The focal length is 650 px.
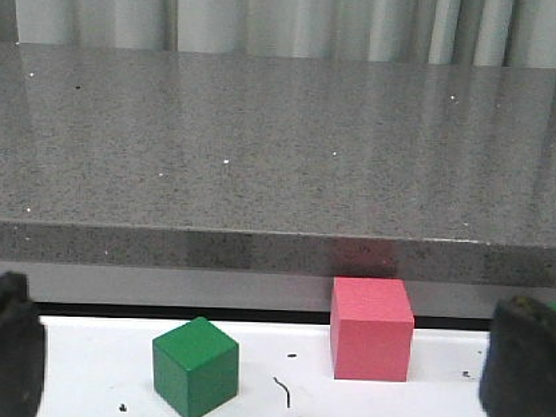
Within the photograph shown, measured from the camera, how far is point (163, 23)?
110.1 centimetres

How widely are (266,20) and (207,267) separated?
636mm

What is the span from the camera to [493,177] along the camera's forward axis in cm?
68.6

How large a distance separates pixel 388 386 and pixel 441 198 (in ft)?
0.638

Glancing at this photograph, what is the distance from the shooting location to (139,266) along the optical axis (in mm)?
581

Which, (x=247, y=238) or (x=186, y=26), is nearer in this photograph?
(x=247, y=238)

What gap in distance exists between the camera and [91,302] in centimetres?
60.2

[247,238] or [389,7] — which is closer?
[247,238]

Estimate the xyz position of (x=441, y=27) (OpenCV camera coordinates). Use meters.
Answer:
(0.271, -0.299, 1.076)

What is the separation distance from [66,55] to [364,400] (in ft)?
2.516

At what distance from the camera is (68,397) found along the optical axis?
1.676ft

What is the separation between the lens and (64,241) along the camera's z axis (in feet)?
1.865

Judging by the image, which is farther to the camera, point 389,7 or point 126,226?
point 389,7

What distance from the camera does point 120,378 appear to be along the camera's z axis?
531mm

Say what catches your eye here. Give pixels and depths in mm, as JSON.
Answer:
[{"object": "pink cube", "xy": [370, 326], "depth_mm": 515}, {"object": "green cube", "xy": [195, 368], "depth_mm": 475}]

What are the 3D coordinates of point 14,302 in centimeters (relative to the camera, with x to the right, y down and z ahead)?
(-3.6, 1.3, 9.0)

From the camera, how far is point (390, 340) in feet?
1.709

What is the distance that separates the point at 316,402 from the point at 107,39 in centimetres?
80.4
